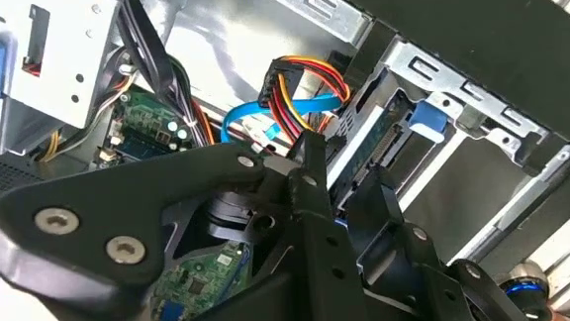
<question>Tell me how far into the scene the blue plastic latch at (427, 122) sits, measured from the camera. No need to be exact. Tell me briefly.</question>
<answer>The camera is 18 cm from the blue plastic latch at (427, 122).</answer>
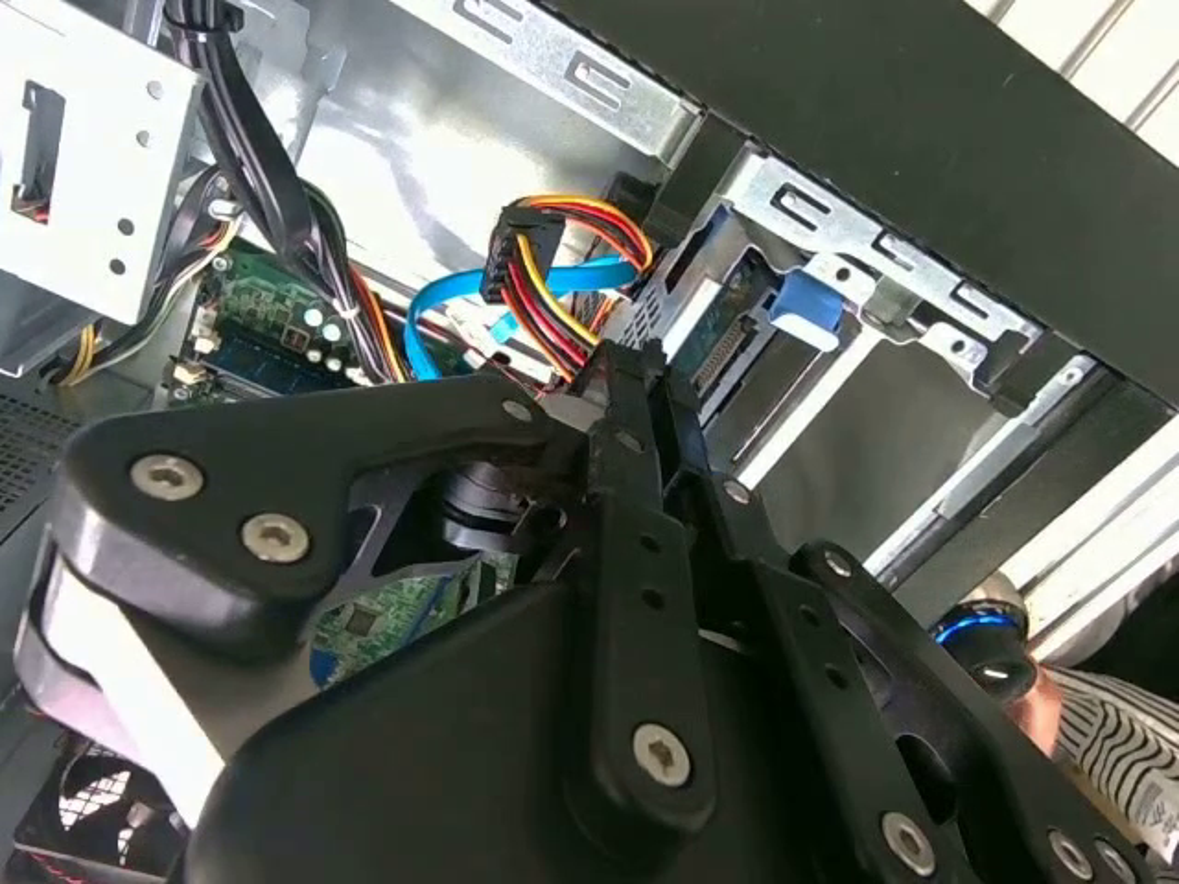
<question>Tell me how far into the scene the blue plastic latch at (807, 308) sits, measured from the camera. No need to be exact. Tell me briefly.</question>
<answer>The camera is 17 cm from the blue plastic latch at (807, 308).</answer>
